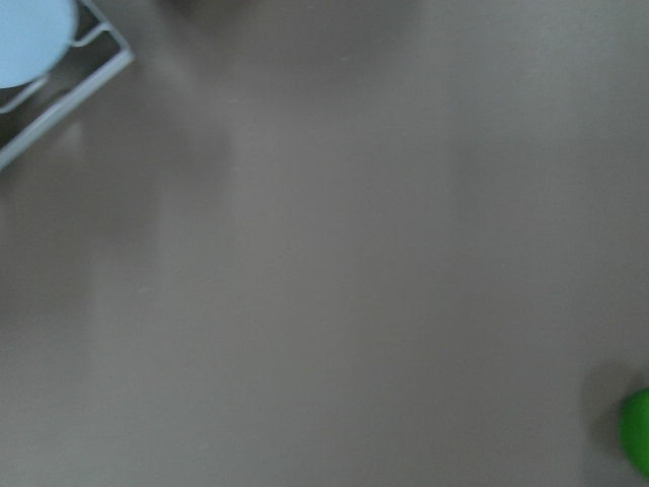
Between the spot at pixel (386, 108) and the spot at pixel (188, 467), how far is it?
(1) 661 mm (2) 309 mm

2

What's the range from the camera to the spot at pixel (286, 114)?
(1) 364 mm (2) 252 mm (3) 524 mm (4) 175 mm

1

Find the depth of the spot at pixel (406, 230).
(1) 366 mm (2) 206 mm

1

